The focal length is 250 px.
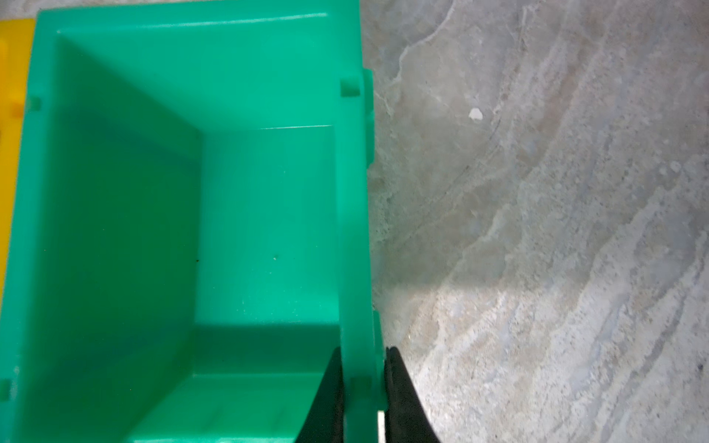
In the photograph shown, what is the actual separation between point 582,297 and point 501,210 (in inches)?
2.65

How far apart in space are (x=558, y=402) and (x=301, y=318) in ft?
0.52

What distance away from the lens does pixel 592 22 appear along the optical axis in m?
0.16

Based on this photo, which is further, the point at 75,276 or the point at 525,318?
the point at 525,318

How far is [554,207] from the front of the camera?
0.503ft

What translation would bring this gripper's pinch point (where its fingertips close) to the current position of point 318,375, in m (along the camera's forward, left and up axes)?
(0.048, 0.025, -0.034)

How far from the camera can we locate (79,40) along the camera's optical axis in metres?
0.09

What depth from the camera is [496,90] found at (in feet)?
0.52

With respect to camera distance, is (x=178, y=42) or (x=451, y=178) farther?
(x=451, y=178)

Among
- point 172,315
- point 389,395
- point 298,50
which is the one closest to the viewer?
point 389,395

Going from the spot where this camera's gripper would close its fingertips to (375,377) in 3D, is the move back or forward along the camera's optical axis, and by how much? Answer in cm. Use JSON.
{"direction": "back", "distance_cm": 2.0}

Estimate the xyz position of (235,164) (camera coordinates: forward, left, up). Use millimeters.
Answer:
(157, 81, 32)

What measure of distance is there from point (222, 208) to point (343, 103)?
114mm

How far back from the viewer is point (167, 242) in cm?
13.1

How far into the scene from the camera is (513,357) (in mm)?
150

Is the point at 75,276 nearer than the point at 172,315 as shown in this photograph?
Yes

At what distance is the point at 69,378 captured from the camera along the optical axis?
0.09 metres

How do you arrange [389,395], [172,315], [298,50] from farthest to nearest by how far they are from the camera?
[172,315] → [298,50] → [389,395]

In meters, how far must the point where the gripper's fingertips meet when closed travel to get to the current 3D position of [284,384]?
0.07

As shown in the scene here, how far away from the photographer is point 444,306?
0.15 m

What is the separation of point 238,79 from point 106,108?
5.4cm

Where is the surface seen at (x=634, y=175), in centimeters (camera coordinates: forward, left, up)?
(15.2, -16.4, 2.4)

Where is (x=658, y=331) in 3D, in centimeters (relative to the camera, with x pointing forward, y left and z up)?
(14.6, -17.3, -6.3)

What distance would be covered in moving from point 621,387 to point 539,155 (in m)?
0.14

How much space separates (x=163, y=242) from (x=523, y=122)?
0.22 m

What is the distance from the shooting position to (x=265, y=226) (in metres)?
0.15

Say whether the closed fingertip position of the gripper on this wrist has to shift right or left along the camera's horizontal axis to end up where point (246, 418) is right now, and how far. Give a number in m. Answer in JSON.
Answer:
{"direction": "left", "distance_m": 0.053}
